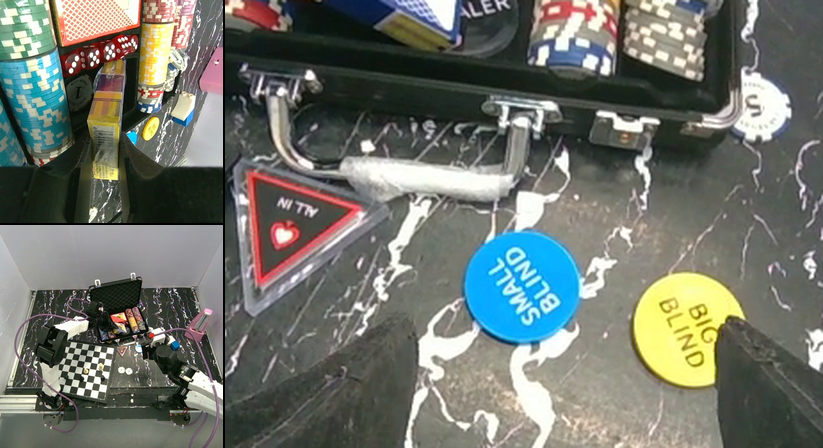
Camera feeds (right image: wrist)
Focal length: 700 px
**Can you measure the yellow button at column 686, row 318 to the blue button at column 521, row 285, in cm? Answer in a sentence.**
The distance of the yellow button at column 686, row 318 from the blue button at column 521, row 285 is about 7.4 cm.

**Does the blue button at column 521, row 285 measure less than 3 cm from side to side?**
no

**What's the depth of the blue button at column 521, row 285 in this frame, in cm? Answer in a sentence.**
The z-distance from the camera to the blue button at column 521, row 285 is 30.2 cm.

